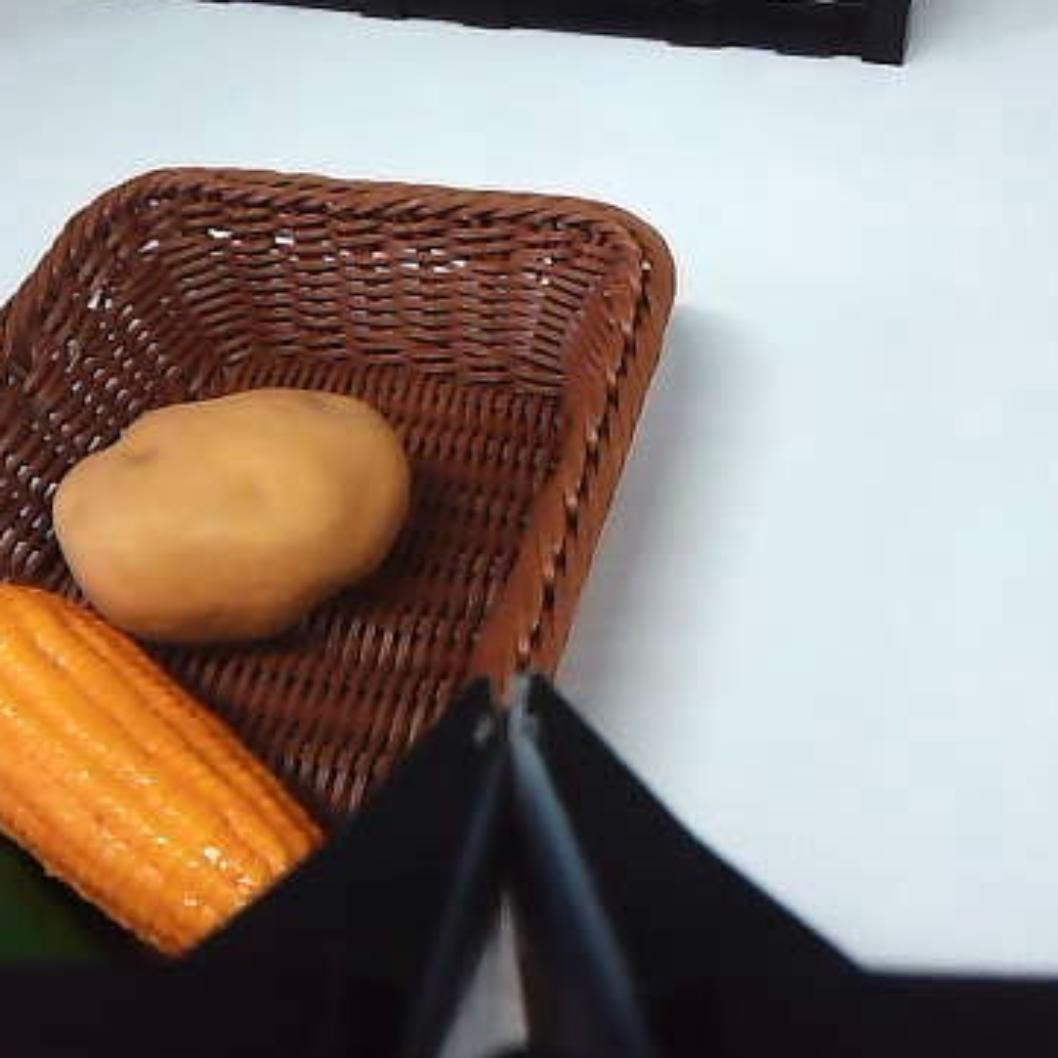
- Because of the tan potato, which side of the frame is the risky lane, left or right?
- left
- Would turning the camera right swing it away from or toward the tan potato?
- away from
